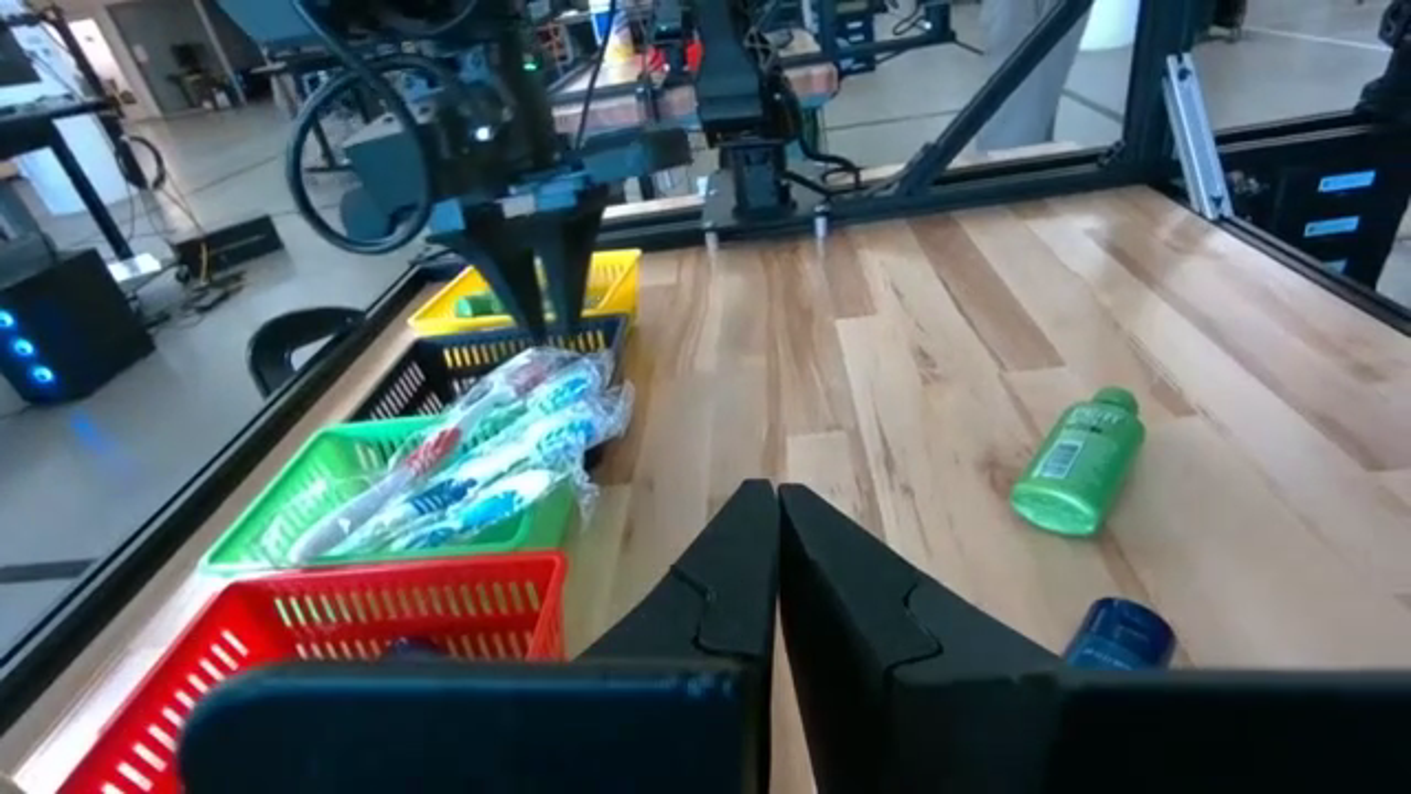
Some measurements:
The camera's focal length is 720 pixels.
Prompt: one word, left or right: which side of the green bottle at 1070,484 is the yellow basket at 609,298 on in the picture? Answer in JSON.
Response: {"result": "left"}

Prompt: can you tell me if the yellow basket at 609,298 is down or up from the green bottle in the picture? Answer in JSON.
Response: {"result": "up"}

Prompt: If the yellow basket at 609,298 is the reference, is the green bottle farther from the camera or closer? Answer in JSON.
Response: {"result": "closer"}

